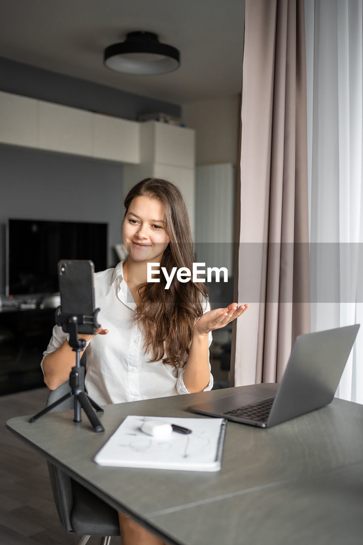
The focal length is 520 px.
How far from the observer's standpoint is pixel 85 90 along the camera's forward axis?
5004mm

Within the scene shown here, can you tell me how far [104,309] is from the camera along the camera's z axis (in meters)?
1.56

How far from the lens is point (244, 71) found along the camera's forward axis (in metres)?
1.75

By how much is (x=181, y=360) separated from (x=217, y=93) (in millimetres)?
4499

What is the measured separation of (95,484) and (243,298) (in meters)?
1.11

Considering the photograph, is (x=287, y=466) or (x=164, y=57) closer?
(x=287, y=466)

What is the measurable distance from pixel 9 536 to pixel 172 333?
1.11m

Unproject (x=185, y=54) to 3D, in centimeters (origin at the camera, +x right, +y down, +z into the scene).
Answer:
(3, -177, 426)

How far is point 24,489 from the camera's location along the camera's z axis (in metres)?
2.36

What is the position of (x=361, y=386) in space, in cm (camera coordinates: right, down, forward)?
(61, 39, 178)

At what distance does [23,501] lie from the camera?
7.37 feet

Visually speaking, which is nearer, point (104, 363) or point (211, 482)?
point (211, 482)

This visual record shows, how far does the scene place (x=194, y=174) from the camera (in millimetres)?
5574

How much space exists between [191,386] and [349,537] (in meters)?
0.82

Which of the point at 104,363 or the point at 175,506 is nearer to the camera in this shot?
the point at 175,506

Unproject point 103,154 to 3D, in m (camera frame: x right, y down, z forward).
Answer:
(-0.72, -1.08, 4.80)

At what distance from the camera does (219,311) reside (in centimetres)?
123

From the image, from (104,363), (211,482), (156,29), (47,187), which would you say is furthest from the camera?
(47,187)

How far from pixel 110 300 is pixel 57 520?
108 centimetres

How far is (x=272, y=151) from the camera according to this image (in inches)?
72.6

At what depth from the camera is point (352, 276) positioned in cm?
180

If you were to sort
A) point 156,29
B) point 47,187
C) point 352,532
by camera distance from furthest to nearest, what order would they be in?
point 47,187 → point 156,29 → point 352,532

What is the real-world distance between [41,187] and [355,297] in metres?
3.55
